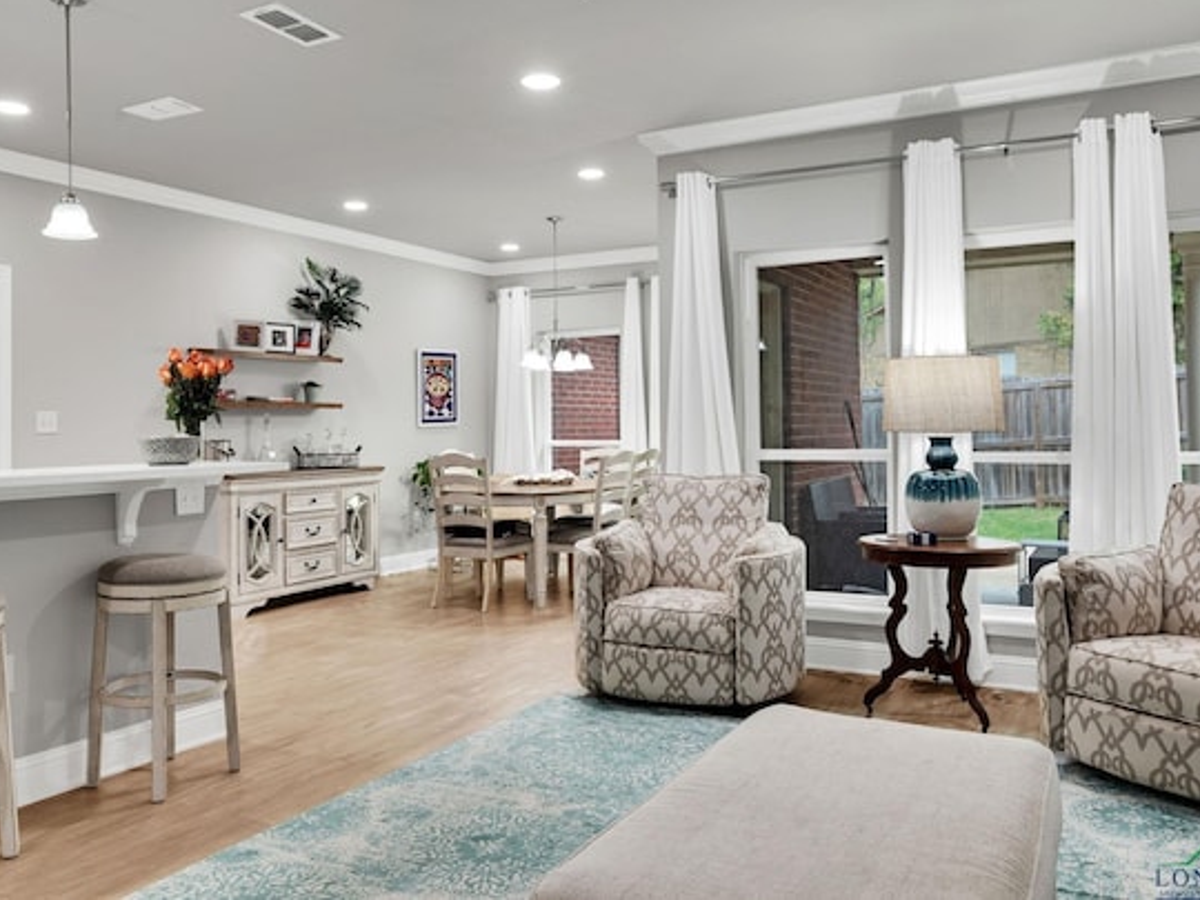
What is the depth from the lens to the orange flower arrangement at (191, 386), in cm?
347.5
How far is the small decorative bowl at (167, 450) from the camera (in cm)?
338.5
